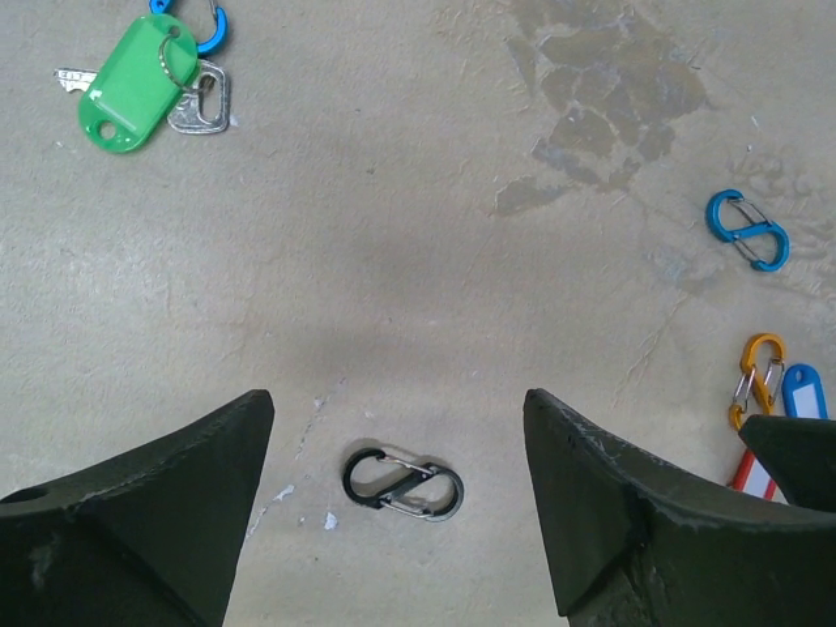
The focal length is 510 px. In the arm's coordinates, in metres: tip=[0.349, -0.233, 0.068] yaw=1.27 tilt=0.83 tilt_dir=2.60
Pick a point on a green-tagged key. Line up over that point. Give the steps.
Green-tagged key: pixel (137, 85)
Spot straight below the gripper: (368, 377)
Offset right in the image ≈ -0.078 m
Offset up in the image ≈ 0.100 m
Image right, in the arm's axes = (cos(yaw), sin(yaw)) = (cos(1.27), sin(1.27)) = (0.296, 0.955)
Image up, in the arm's axes = (-sin(yaw), cos(yaw)) = (-0.955, 0.296)
Move = offset right × image right + offset up × image up = -0.078 × (0.296, 0.955) + 0.100 × (-0.955, 0.296) = (-0.119, -0.045) m
Goal = tip + move = (0.349, -0.233) + (-0.119, -0.045) = (0.230, -0.278) m
Distance to move = √((-0.119)² + (-0.045)²) = 0.127 m
Lined up to begin with (within 0.02 m)? 0.127 ≥ 0.02, so no
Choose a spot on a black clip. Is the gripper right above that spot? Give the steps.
Black clip: pixel (387, 497)
Spot straight below the gripper: (368, 377)
Offset right in the image ≈ 0.007 m
Offset up in the image ≈ -0.047 m
Image right, in the arm's axes = (cos(yaw), sin(yaw)) = (cos(1.27), sin(1.27)) = (0.296, 0.955)
Image up, in the arm's axes = (-sin(yaw), cos(yaw)) = (-0.955, 0.296)
Move = offset right × image right + offset up × image up = 0.007 × (0.296, 0.955) + (-0.047) × (-0.955, 0.296) = (0.047, -0.007) m
Goal = tip + move = (0.349, -0.233) + (0.047, -0.007) = (0.396, -0.240) m
Distance to move = √(0.047² + (-0.007)²) = 0.048 m
Lined up (within 0.02 m)? 0.048 ≥ 0.02, so no
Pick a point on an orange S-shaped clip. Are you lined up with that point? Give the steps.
Orange S-shaped clip: pixel (753, 384)
Spot straight below the gripper: (368, 377)
Offset right in the image ≈ 0.191 m
Offset up in the image ≈ -0.010 m
Image right, in the arm's axes = (cos(yaw), sin(yaw)) = (cos(1.27), sin(1.27)) = (0.296, 0.955)
Image up, in the arm's axes = (-sin(yaw), cos(yaw)) = (-0.955, 0.296)
Move = offset right × image right + offset up × image up = 0.191 × (0.296, 0.955) + (-0.010) × (-0.955, 0.296) = (0.066, 0.179) m
Goal = tip + move = (0.349, -0.233) + (0.066, 0.179) = (0.415, -0.054) m
Distance to move = √(0.066² + 0.179²) = 0.191 m
Lined up (within 0.02 m)? 0.191 ≥ 0.02, so no
